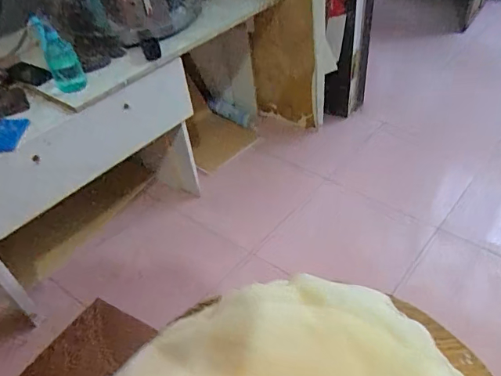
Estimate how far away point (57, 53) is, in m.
1.141
